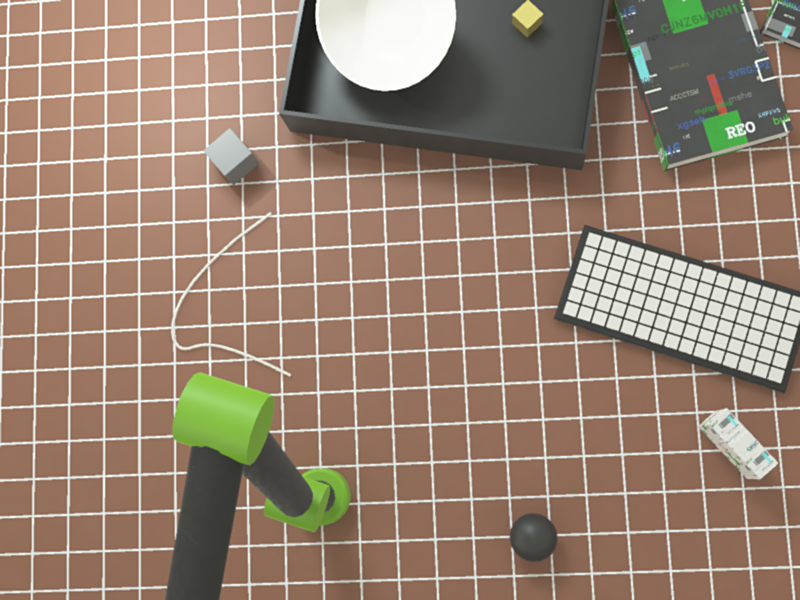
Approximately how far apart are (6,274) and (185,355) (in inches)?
11.10

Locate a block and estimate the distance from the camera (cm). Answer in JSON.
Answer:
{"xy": [527, 18], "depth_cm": 138.8}

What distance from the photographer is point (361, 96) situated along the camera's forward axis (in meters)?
1.42

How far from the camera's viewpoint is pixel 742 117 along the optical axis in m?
1.34

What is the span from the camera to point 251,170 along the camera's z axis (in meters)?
1.43

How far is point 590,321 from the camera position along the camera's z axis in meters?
1.33

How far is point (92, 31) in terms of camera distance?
148.1cm

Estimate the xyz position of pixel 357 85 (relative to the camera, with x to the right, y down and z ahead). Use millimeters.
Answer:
(-58, -294, 1427)

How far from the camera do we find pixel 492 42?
1418mm

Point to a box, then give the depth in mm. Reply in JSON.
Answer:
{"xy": [738, 444], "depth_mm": 1238}

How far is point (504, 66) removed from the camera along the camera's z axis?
1411mm

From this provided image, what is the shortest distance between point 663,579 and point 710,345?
0.978 ft

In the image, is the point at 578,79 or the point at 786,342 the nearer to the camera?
the point at 786,342

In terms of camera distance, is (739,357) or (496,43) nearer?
(739,357)

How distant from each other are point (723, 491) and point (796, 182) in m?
0.41

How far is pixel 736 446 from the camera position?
1238 millimetres

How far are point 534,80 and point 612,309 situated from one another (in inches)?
12.98

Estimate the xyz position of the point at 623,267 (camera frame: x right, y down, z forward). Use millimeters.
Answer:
(289, -42, 1342)
